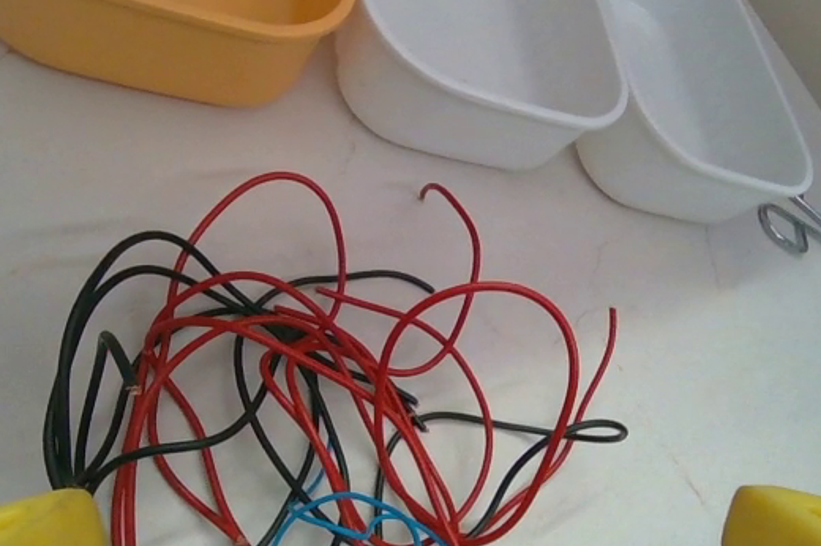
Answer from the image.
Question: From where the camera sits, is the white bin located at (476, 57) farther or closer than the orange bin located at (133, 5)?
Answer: farther

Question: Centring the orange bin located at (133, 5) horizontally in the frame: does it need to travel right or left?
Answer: right

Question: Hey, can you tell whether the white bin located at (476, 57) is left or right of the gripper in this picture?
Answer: right

